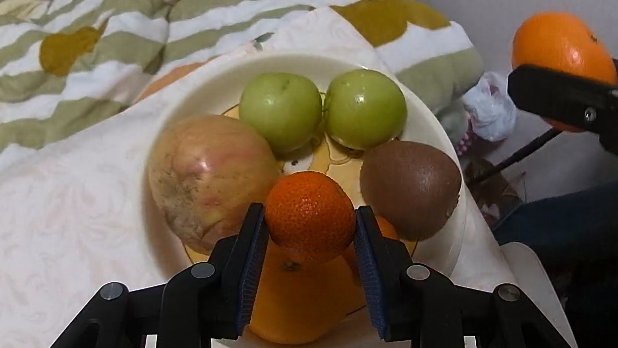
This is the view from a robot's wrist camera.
<question>How far does the mandarin located at <310, 217> lie from the point of view of this shot? In cm, please.</question>
<answer>approx. 10 cm</answer>
<question>For the mandarin located at <310, 217>, is its width over 2 cm?</question>
<answer>yes</answer>
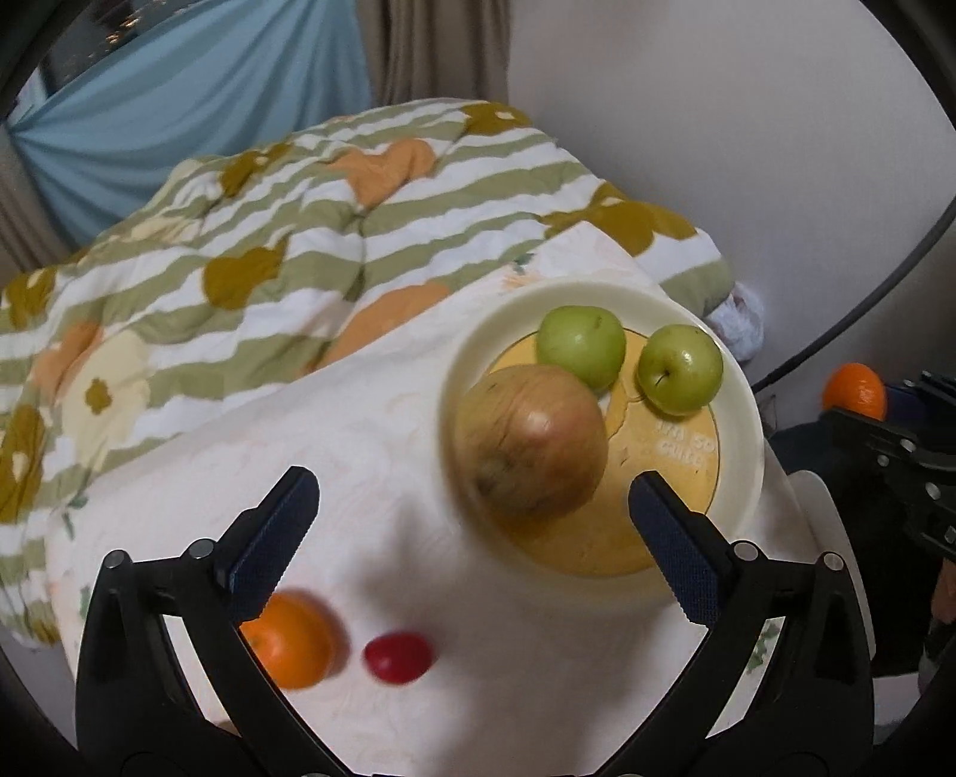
<question>How far does the table located at <371, 455> lie from the point of view of this shot? In cm, please.</question>
<answer>approx. 21 cm</answer>
<question>For the brown pear located at <529, 440>, is its width over 11 cm?</question>
<answer>no</answer>
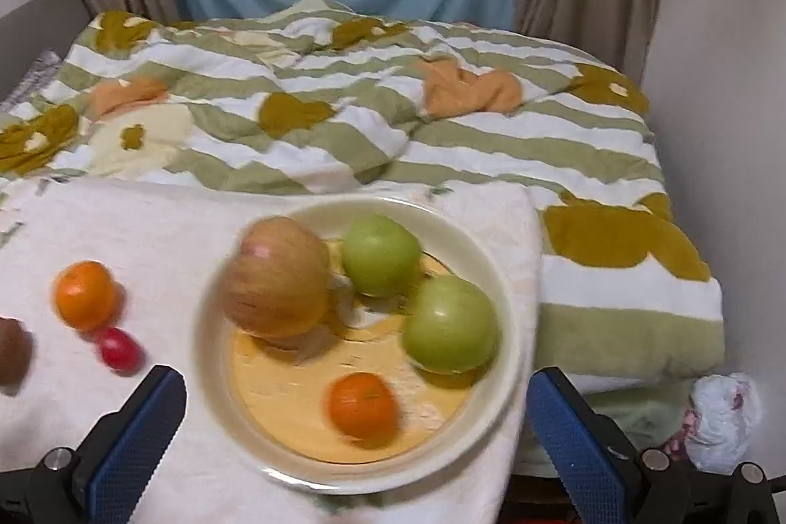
<question>How far does the red fruit located at <119, 349> lie from the point of view of this shot? In cm, please.</question>
<answer>approx. 24 cm</answer>
<question>For the big reddish apple located at <277, 285>, is its width over 10 cm?</question>
<answer>no</answer>
